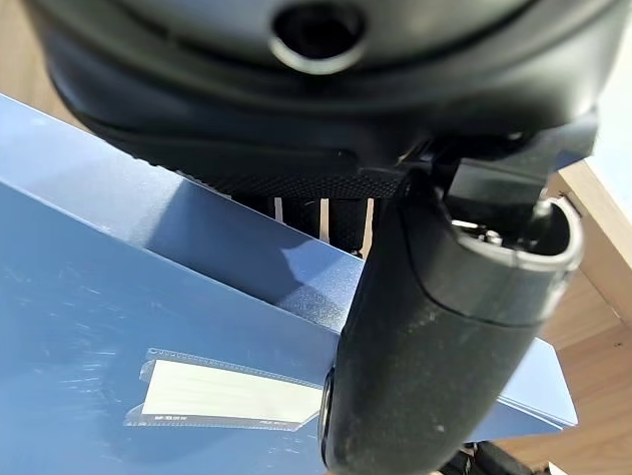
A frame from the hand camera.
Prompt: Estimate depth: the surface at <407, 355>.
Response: About 0.081 m.

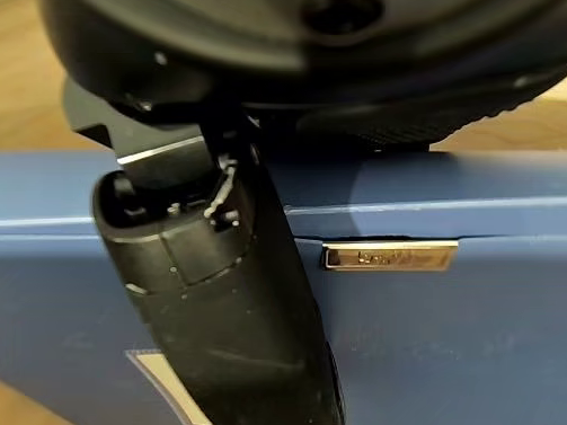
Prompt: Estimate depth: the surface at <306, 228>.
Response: About 0.078 m.

